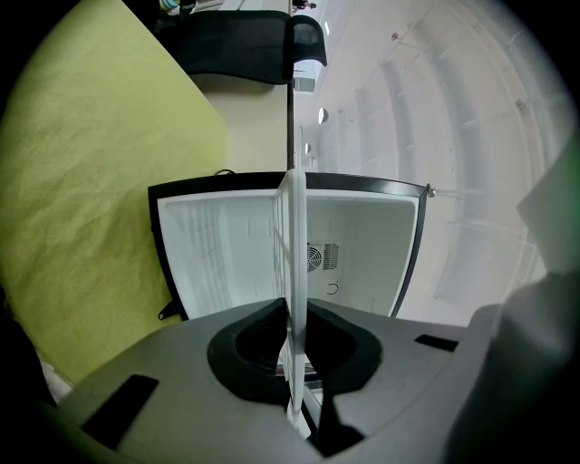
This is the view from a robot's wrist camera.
Can you tell if the spot at pixel (250, 133) is more than 70 centimetres away from the camera?
no
How far does the camera sit from the spot at pixel (229, 112)? (in centimeters)
Depth: 43.6 centimetres.
Could you estimate how far the spot at pixel (367, 196) is from the camera? (in centimeters)
Around 17.5 centimetres.
Checking: how far is the spot at pixel (171, 280) from my camera right now? (in centimeters)
It's about 19.0 centimetres away.
